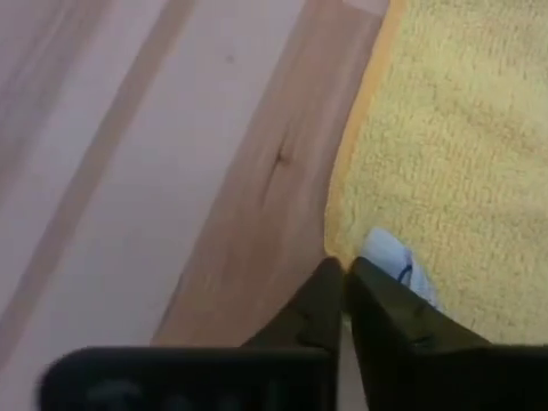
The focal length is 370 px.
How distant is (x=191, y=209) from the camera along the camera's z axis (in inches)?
4.47

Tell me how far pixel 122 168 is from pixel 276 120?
4.9 centimetres

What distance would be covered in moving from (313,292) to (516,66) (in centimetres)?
10.0

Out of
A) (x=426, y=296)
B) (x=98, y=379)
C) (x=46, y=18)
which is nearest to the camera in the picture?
(x=98, y=379)

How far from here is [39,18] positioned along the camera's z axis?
4.96 inches

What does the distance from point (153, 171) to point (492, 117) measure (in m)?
0.106

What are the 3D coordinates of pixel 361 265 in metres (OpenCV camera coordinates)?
(0.023, 0.016, 0.096)

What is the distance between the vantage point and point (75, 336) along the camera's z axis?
0.110 metres

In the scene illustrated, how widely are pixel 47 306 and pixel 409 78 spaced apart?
12.8 centimetres

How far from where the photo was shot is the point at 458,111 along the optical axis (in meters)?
0.111

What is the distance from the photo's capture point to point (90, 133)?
0.391ft

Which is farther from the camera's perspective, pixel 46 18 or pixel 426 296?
pixel 46 18

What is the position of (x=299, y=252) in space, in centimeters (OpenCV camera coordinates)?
(0.8, 1.4, 10.9)

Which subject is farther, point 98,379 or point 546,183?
point 546,183

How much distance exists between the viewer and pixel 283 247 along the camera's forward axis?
4.32 inches

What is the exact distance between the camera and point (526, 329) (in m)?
0.101

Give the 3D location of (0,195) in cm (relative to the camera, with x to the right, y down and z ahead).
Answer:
(-8.2, -0.3, 11.8)

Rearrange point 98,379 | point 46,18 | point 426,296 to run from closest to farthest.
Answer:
point 98,379 < point 426,296 < point 46,18

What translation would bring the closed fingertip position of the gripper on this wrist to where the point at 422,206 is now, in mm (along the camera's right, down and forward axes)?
(24, -19, 0)

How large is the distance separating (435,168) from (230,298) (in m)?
0.073

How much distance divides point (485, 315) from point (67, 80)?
0.479 feet

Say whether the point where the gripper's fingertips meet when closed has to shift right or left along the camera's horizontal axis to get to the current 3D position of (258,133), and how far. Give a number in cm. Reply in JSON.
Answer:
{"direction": "left", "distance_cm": 2.5}

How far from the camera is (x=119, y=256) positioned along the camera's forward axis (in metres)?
0.113

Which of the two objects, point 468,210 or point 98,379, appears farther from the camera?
point 468,210

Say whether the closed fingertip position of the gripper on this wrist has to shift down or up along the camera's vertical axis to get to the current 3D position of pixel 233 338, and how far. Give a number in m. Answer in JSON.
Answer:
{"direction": "down", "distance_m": 0.019}

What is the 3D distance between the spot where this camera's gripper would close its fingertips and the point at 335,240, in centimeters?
0.9

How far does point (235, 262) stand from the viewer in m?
0.110
